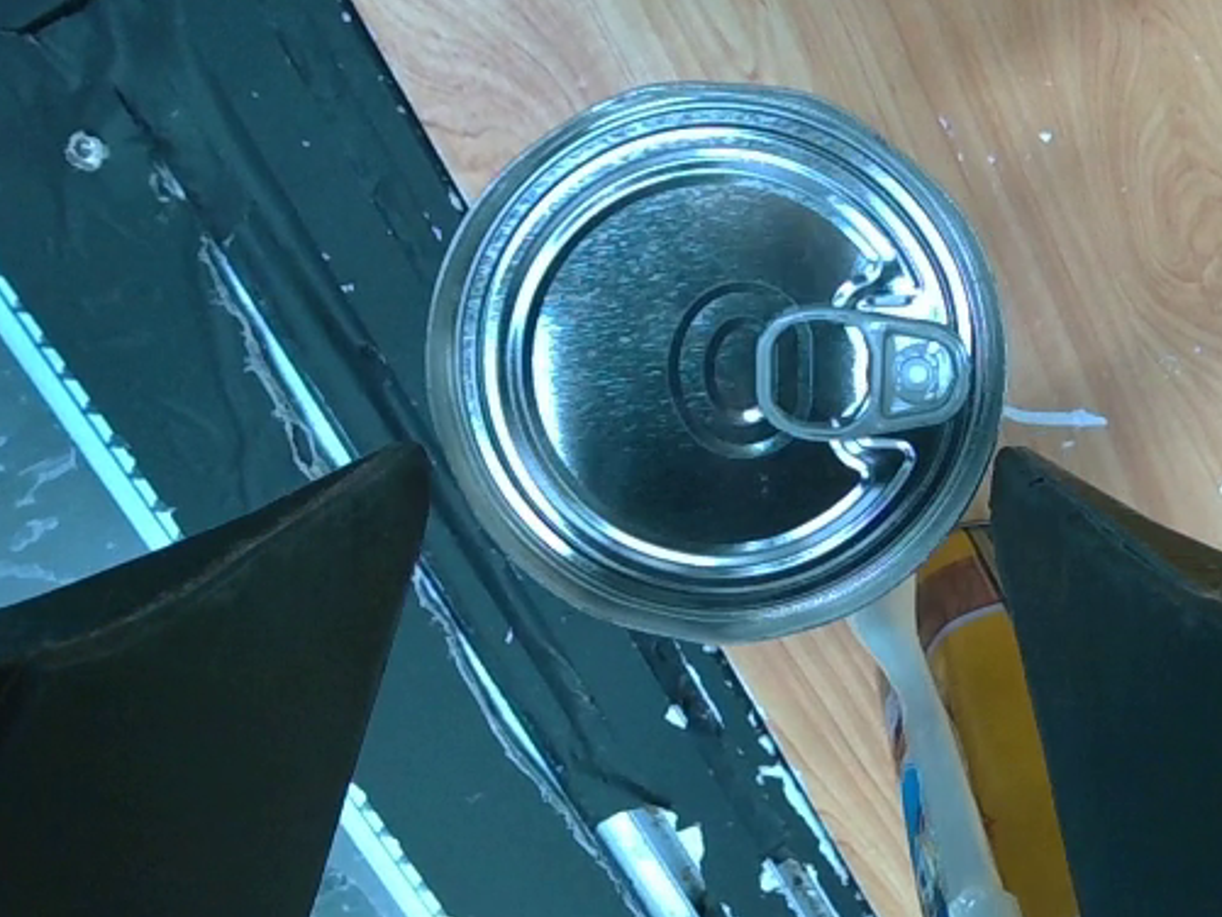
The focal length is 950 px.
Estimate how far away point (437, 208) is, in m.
0.245
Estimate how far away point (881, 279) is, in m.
0.140
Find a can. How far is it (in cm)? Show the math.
Pixel: (718, 330)
Edge pixels: (428, 362), (1003, 362)
Apparent span = 1003 - 428 = 575 px
True span ~ 8.5 cm
Depth = focal length * true span / apparent span = 950 * 8.5 / 575 = 14.0 cm
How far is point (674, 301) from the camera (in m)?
0.141
